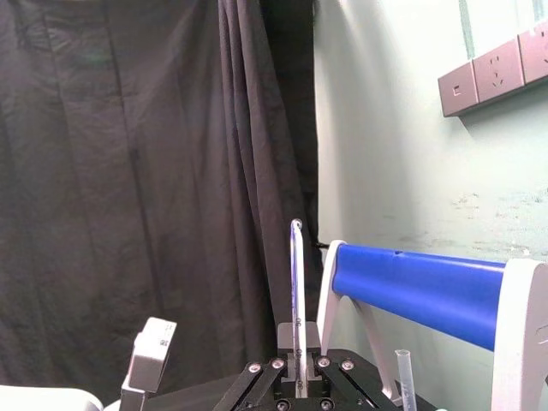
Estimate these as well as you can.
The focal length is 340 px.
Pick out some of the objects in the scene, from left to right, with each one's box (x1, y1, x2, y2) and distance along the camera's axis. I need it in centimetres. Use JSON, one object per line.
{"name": "black curtain", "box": [0, 0, 319, 403], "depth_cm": 112.7}
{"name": "blue and white rack", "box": [317, 241, 548, 411], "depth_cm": 25.1}
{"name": "wall power socket", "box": [473, 37, 525, 103], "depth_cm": 59.2}

